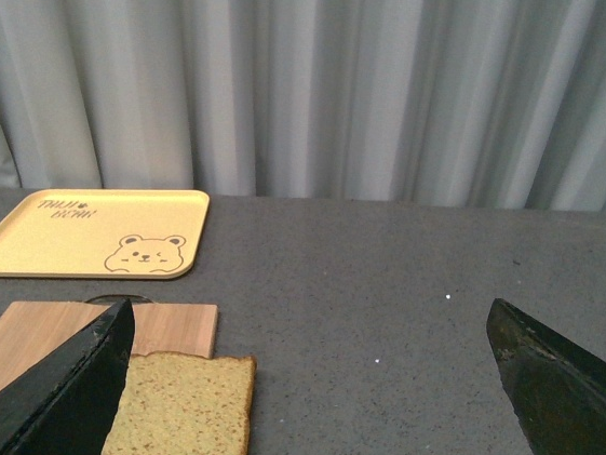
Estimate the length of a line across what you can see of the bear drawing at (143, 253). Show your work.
Physical span: about 9.4 cm
Edge pixels: (114, 253), (181, 255)
Apparent span = sqrt((181 - 114)^2 + (255 - 253)^2) = 67 px
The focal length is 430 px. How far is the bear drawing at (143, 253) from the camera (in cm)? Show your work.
Distance = focal length * physical span / apparent span = 430 * 9.4 / 67 = 60.3 cm
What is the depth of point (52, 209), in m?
0.703
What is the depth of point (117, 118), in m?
0.683
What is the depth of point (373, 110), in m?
0.669
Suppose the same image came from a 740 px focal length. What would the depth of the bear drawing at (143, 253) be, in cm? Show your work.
Distance = focal length * physical span / apparent span = 740 * 9.4 / 67 = 103.8 cm
